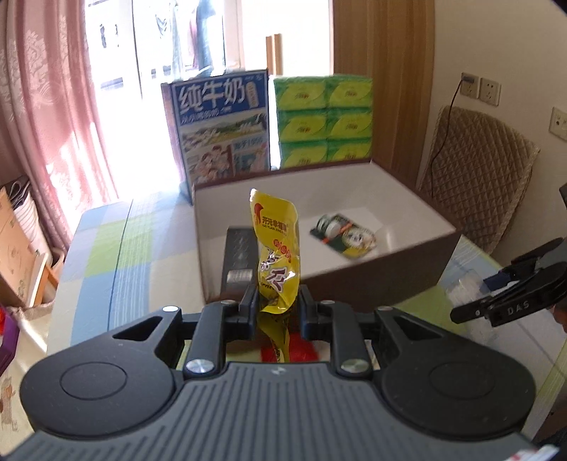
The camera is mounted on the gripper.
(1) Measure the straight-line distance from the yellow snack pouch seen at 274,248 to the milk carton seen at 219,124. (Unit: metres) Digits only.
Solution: 0.459
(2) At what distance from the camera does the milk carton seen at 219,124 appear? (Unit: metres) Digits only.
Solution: 0.521
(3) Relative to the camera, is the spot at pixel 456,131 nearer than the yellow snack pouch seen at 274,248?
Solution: No.
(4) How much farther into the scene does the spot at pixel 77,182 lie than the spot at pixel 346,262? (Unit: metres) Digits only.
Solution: 0.768
